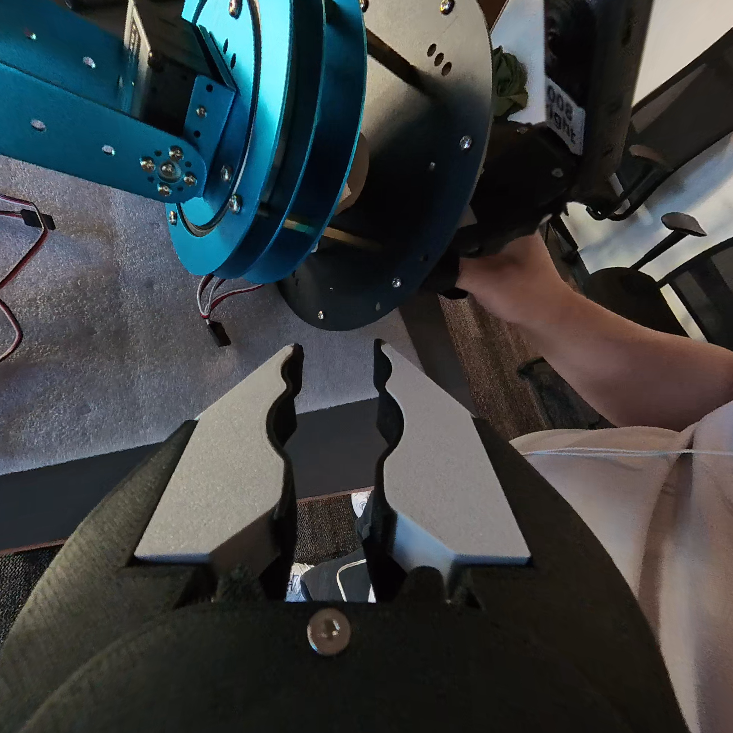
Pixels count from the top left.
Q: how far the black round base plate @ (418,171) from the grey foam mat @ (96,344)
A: Approximately 17.6 centimeters.
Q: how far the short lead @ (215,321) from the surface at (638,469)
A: Approximately 26.8 centimeters.
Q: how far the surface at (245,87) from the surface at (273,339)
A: Approximately 12.4 centimeters.
